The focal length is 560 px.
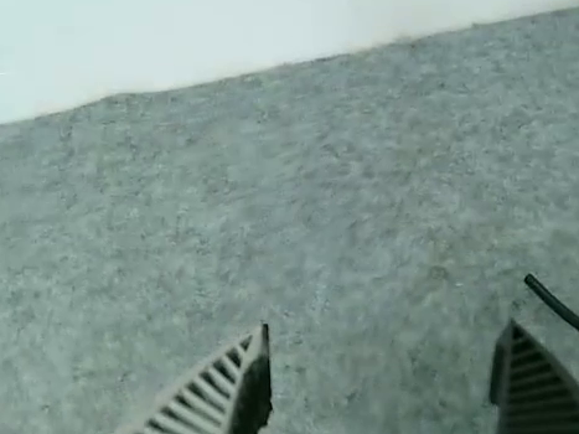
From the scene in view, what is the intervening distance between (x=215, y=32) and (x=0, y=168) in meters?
0.154

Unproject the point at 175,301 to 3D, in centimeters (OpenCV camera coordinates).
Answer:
(-5.4, 4.0, 26.9)

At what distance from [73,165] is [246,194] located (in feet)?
0.370

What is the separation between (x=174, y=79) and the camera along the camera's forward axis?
0.375 meters

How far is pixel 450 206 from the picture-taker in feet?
0.898

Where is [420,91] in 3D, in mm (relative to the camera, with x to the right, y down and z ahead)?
(78, -75, 332)

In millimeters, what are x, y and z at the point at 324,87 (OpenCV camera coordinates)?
(22, -80, 349)

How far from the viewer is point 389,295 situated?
0.249m

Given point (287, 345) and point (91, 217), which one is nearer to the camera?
point (287, 345)

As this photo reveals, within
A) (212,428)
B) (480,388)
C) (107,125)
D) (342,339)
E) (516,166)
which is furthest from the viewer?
(107,125)

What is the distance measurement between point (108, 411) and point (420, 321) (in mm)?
138

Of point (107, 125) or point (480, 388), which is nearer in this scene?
point (480, 388)

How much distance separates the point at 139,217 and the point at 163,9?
0.409ft

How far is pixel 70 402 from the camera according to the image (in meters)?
0.246

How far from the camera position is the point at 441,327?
23.4 centimetres

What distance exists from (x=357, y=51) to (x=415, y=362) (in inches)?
8.61

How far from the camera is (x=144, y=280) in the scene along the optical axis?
0.919 feet

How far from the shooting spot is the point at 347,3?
0.345 meters

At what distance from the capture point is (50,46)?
0.350 metres

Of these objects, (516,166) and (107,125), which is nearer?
(516,166)

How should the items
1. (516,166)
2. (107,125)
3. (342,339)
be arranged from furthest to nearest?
(107,125)
(516,166)
(342,339)

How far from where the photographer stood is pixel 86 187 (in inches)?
13.00
